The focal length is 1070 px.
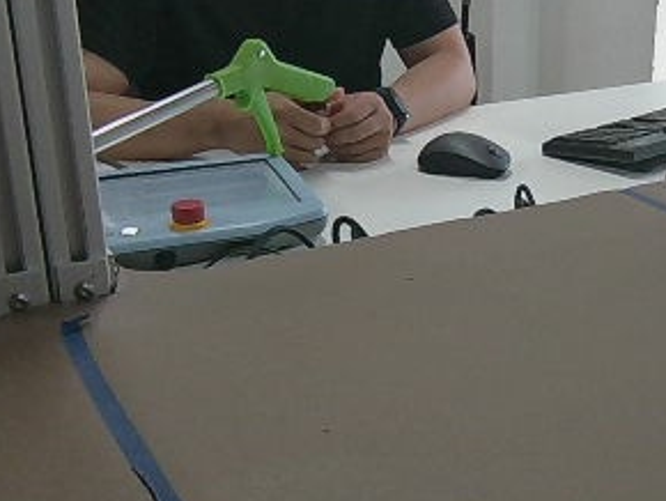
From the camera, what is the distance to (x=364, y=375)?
0.509m

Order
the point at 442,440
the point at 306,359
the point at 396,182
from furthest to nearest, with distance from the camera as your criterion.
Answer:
the point at 396,182
the point at 306,359
the point at 442,440

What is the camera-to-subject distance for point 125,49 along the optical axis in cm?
137.6

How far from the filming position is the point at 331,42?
1.449 metres

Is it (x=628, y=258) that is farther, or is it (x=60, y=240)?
(x=628, y=258)

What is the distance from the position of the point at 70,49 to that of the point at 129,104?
75.7 cm

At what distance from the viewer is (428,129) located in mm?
1397

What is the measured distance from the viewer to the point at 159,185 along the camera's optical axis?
1083 millimetres

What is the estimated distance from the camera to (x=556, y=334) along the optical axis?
54.1 cm

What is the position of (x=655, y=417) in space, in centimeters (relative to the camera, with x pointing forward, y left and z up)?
(45.6, -14.1, -7.4)

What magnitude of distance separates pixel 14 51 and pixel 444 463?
29.6 centimetres

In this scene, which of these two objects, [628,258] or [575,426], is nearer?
[575,426]

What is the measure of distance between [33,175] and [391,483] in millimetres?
265

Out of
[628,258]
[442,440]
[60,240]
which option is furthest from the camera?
[628,258]

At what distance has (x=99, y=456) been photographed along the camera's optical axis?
45.5 cm

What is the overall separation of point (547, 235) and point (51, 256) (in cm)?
30.2

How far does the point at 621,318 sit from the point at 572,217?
17.5cm

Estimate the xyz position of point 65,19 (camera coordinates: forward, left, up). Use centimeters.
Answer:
(55.4, 13.0, 11.4)

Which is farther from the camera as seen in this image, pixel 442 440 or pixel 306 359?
pixel 306 359

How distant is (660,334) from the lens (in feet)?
1.751

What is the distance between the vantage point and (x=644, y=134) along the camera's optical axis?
121.8cm

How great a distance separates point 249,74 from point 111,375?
60.8 cm

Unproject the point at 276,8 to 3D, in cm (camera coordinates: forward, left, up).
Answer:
(141.6, 7.1, 31.4)
